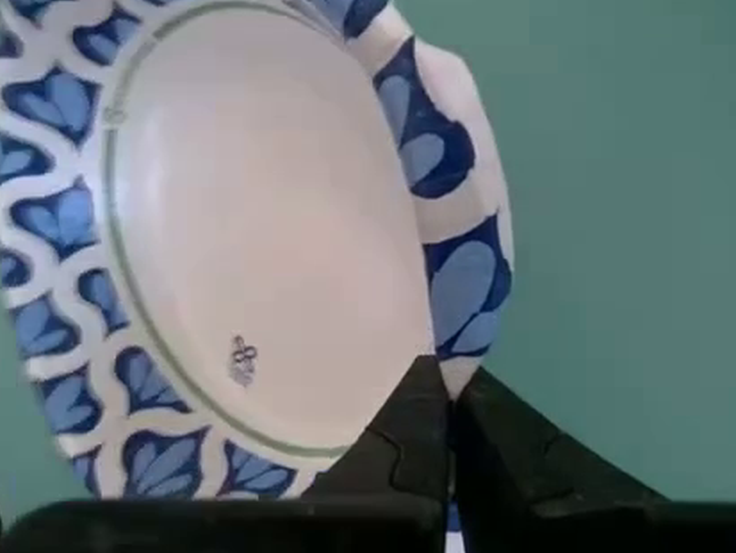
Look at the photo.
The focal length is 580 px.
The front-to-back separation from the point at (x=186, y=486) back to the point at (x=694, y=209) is 66 mm.
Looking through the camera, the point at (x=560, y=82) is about 274 mm away.
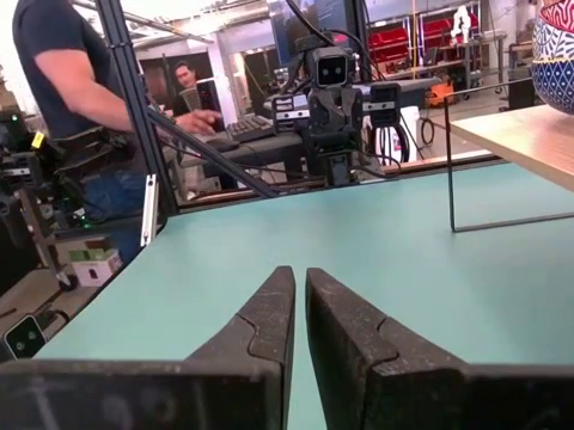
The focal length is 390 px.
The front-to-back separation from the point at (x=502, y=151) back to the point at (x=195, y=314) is 95 mm.
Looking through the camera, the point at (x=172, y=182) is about 857 mm away.
